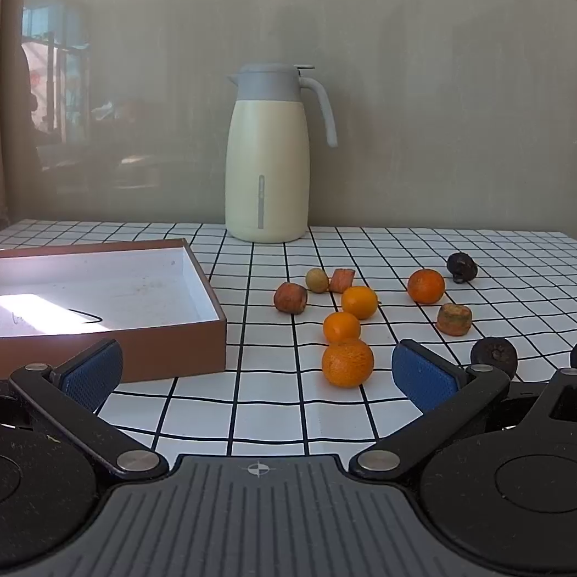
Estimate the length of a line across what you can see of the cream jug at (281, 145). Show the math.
Real size ≈ 26.9 cm
Edge pixels: (276, 243), (286, 64)
Size in pixels = √((286 − 276)² + (243 − 64)²) = 179 px
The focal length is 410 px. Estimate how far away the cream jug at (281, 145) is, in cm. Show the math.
Distance = focal length × real size / size in pixels = 410 × 26.9 / 179 = 61.6 cm
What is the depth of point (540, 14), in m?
0.61
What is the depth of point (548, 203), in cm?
72.1
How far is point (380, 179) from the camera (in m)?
0.73
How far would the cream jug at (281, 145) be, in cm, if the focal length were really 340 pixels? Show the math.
Distance = focal length × real size / size in pixels = 340 × 26.9 / 179 = 51.1 cm
